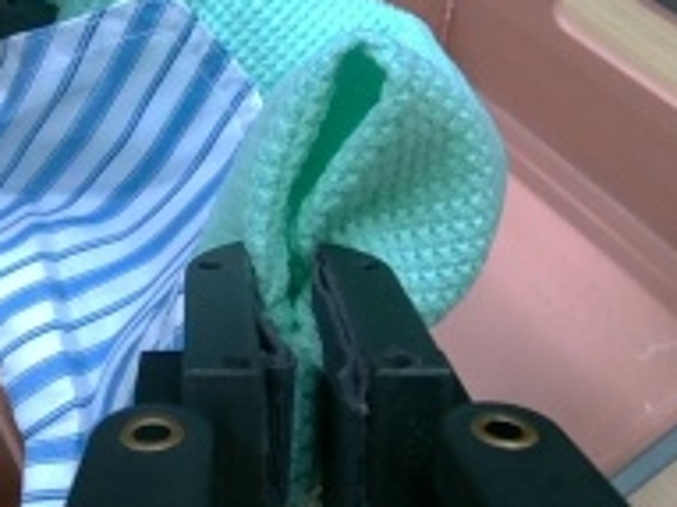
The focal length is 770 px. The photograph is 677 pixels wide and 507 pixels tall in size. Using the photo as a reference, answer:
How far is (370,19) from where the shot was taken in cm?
15.7

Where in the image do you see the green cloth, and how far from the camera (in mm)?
[391, 132], 110 mm

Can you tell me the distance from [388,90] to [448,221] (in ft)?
0.082

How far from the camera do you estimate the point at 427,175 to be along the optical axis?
0.395ft

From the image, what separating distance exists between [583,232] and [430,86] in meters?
0.209

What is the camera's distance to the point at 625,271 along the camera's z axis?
0.972 feet

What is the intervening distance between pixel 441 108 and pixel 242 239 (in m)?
0.034

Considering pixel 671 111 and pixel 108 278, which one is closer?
pixel 108 278

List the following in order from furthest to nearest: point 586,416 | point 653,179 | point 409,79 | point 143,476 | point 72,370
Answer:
point 653,179, point 586,416, point 72,370, point 409,79, point 143,476

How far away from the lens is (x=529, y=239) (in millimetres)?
302

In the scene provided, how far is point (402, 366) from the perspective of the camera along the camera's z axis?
0.080 meters

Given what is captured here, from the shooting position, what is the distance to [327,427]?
0.090 metres

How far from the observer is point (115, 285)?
0.482ft

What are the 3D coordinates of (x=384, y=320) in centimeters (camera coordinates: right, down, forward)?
(0.5, 0.7, 8.7)

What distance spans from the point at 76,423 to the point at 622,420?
19.4 centimetres

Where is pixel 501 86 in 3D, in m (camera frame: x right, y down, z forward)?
(0.065, -0.068, 0.330)

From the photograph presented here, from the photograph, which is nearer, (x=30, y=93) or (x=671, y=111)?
(x=30, y=93)

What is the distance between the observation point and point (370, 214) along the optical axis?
0.387ft
